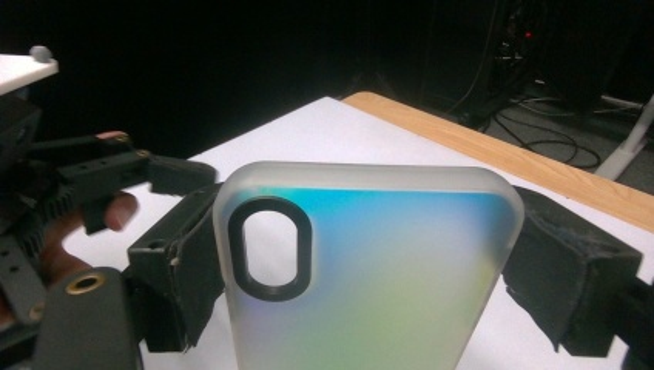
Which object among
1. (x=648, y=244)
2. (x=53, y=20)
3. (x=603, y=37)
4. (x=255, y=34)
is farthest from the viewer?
(x=603, y=37)

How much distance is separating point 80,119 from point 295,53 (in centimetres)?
76.6

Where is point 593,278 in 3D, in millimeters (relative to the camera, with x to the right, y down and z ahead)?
(50, 18, 63)

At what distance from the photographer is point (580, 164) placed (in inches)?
55.16

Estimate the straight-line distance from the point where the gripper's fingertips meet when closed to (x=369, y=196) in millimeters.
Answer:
47

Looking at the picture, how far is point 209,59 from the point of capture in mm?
1014

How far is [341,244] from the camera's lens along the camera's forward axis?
0.230ft

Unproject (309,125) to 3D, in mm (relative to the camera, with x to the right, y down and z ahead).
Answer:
(-27, -92, 530)

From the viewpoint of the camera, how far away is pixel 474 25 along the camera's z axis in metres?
1.28

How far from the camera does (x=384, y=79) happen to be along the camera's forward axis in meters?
1.56

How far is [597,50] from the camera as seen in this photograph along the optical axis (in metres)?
1.36

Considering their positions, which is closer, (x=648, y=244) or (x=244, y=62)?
(x=648, y=244)

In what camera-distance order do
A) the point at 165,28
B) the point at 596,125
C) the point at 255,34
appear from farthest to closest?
the point at 596,125
the point at 255,34
the point at 165,28

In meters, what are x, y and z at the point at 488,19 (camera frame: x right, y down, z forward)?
(0.605, -0.617, 1.244)

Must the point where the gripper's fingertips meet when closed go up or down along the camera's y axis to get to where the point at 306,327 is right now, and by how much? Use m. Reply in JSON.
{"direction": "down", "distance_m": 0.028}

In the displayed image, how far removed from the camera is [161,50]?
0.89 meters

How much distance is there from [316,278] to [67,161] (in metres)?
0.18

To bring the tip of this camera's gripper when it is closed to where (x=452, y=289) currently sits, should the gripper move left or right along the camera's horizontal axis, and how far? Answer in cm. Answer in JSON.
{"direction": "right", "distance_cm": 2.0}

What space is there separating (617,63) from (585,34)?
242 mm

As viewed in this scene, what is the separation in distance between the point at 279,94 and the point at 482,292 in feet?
4.30

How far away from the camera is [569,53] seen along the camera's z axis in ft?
5.06

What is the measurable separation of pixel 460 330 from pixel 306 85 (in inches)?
55.51

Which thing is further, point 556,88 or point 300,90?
point 556,88

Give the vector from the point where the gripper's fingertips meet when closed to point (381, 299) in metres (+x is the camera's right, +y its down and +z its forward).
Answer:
(0.004, 0.020, -0.035)

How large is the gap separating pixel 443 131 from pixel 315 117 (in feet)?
0.67

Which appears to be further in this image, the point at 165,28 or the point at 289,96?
the point at 289,96

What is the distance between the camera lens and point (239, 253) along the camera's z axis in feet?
0.24
